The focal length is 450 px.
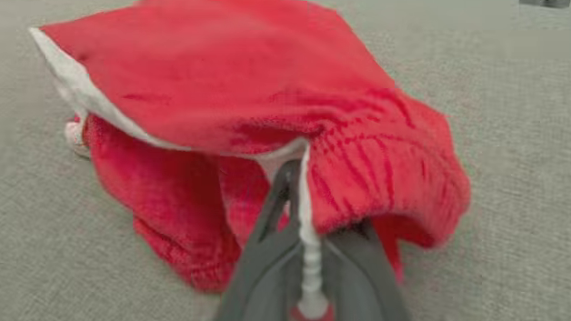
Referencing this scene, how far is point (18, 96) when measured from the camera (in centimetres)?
31.0

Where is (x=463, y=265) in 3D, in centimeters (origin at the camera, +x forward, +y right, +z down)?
(17.1, 6.8, 4.0)

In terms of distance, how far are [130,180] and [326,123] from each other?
9.2 cm

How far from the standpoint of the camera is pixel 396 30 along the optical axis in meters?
0.322

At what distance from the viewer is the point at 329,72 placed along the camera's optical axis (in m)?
0.114

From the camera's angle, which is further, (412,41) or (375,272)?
(412,41)

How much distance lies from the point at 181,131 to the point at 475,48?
0.240 m

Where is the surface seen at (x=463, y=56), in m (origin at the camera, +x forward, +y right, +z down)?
(0.282, 0.115, -0.067)

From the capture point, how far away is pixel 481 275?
167 mm

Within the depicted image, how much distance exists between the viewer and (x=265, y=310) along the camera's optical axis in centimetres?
6.9

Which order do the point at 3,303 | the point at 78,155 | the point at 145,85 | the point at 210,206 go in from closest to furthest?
the point at 145,85 → the point at 210,206 → the point at 3,303 → the point at 78,155

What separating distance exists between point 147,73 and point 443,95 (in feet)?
0.568

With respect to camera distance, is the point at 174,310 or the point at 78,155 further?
the point at 78,155

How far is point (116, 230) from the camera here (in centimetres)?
21.3

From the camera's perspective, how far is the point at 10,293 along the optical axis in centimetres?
20.2

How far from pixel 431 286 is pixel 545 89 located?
0.491 feet

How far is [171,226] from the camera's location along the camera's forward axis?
162 mm

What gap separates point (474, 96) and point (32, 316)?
9.41 inches

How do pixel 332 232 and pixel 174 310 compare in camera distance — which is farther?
pixel 174 310

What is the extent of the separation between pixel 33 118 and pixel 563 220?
0.297m

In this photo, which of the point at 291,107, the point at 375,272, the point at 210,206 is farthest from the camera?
the point at 210,206

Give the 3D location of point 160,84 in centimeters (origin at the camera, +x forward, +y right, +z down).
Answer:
(13.4, -3.7, -2.3)

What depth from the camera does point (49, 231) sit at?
0.721 feet
